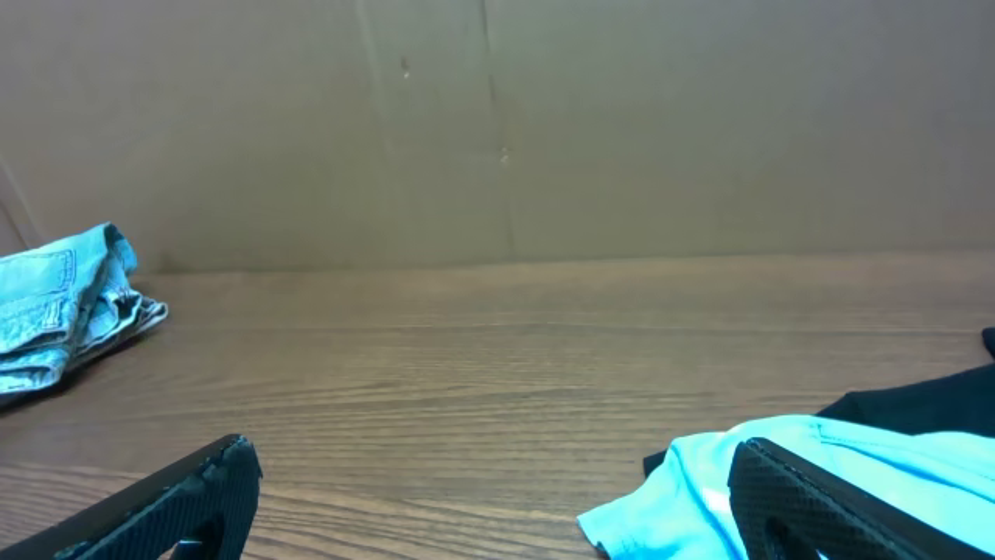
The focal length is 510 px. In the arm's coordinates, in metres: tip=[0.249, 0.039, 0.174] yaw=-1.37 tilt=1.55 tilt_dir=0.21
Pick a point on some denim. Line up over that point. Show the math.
Denim: pixel (927, 472)
Where the gripper would land: below the image
Offset right in the image ≈ 0.218 m
Offset up in the image ≈ 0.135 m
Image right, in the arm's axes = (cos(yaw), sin(yaw)) = (cos(-1.37), sin(-1.37)) = (0.199, -0.980)
Image up, in the arm's axes = (-sin(yaw), cos(yaw)) = (0.980, 0.199)
Move = offset right × image right + offset up × image up = 0.218 × (0.199, -0.980) + 0.135 × (0.980, 0.199) = (0.176, -0.187) m
Goal = tip + move = (0.249, 0.039) + (0.176, -0.187) = (0.425, -0.148) m
Length of the move = √(0.176² + (-0.187)²) = 0.257 m
Lined up already (within 0.02 m)? 0.257 ≥ 0.02, so no
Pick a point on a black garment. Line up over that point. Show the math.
Black garment: pixel (949, 403)
Where the gripper would land: below the image
Offset right in the image ≈ 0.273 m
Offset up in the image ≈ 0.190 m
Image right, in the arm's axes = (cos(yaw), sin(yaw)) = (cos(-1.37), sin(-1.37)) = (0.199, -0.980)
Image up, in the arm's axes = (-sin(yaw), cos(yaw)) = (0.980, 0.199)
Move = offset right × image right + offset up × image up = 0.273 × (0.199, -0.980) + 0.190 × (0.980, 0.199) = (0.241, -0.230) m
Goal = tip + move = (0.249, 0.039) + (0.241, -0.230) = (0.490, -0.191) m
Length of the move = √(0.241² + (-0.230)²) = 0.333 m
Lined up already (within 0.02 m)? 0.333 ≥ 0.02, so no
